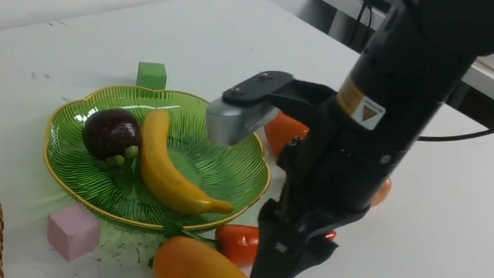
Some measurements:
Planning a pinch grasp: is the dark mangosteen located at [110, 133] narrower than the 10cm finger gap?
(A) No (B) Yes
B
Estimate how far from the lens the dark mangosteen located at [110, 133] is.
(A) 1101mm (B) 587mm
B
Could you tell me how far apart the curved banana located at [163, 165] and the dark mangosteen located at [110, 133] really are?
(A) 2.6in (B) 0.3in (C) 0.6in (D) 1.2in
A
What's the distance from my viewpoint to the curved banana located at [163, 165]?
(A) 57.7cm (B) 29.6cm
A
